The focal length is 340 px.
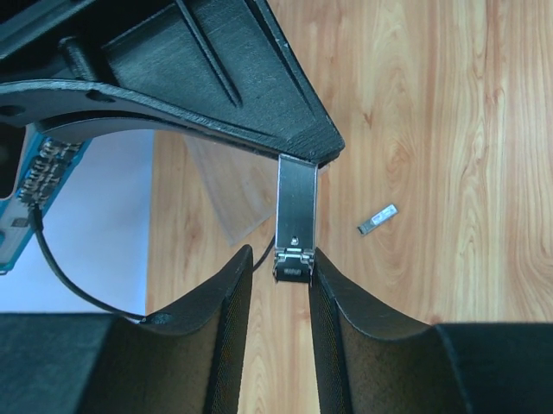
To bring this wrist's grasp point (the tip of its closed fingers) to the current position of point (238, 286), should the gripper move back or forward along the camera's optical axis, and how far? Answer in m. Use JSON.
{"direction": "back", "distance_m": 0.049}

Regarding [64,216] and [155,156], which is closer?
[64,216]

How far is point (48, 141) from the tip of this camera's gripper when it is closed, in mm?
250

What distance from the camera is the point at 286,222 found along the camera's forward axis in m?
0.114

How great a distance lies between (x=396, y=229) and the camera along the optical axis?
413 millimetres

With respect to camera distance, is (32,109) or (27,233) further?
(27,233)

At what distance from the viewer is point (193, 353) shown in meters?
0.052

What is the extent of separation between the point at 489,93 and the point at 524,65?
38 mm

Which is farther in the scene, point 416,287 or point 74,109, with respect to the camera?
point 416,287

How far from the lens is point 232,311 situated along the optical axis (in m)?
0.088

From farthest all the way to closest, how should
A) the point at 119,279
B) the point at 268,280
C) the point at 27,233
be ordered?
the point at 119,279, the point at 268,280, the point at 27,233

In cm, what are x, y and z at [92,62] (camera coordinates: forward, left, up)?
(10.8, 6.2, 4.8)

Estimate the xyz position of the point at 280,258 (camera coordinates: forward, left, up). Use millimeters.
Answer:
(115, 1, -17)

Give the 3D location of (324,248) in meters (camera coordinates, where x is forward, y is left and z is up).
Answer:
(0.471, -0.058, -0.055)

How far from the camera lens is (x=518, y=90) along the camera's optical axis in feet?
1.131

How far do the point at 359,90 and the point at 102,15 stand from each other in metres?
0.394

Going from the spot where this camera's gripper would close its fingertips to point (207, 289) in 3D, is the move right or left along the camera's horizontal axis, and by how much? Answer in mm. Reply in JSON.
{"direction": "left", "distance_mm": 20}

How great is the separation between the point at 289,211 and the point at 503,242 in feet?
1.069

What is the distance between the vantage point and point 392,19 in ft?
1.405

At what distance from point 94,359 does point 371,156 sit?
0.434 m

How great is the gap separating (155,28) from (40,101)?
0.148 ft

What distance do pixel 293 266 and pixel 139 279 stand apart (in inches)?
27.88

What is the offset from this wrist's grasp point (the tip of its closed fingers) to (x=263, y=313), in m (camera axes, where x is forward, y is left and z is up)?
(0.381, 0.028, -0.143)

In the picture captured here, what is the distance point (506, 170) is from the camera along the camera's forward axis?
1.138 feet

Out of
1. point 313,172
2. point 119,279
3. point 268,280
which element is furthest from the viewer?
point 119,279

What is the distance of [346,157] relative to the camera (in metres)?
0.459

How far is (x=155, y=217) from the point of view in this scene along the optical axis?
2.370 ft
